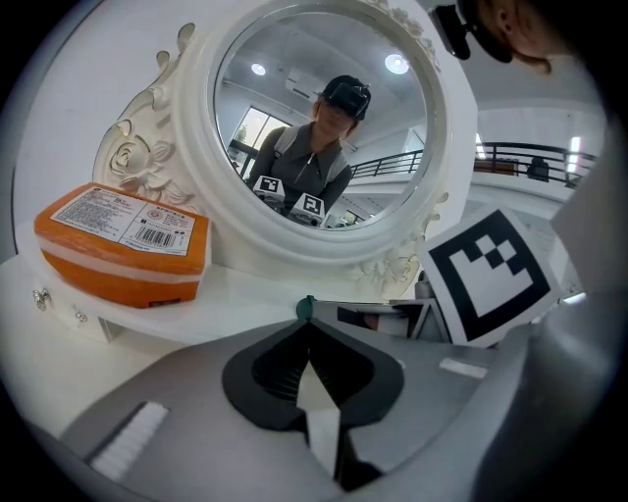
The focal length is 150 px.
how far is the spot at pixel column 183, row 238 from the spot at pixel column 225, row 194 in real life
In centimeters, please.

7.1 centimeters

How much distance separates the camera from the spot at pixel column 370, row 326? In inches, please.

3.8 inches

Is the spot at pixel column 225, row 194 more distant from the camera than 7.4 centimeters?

yes

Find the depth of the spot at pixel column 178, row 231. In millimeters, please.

107 millimeters

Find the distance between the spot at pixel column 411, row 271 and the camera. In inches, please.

12.6 inches

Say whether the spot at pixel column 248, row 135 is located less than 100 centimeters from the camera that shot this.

no

